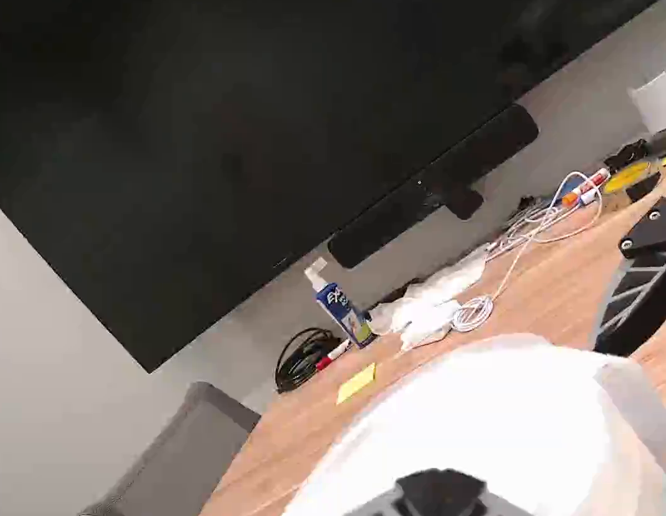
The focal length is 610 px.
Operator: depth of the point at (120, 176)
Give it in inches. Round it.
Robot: 52
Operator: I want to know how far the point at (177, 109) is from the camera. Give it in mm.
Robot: 1235
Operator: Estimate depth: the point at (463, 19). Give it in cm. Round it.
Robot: 105
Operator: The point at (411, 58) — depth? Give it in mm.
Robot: 1092
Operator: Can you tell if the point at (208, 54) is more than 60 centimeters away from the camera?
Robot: Yes
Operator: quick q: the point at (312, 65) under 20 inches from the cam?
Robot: No
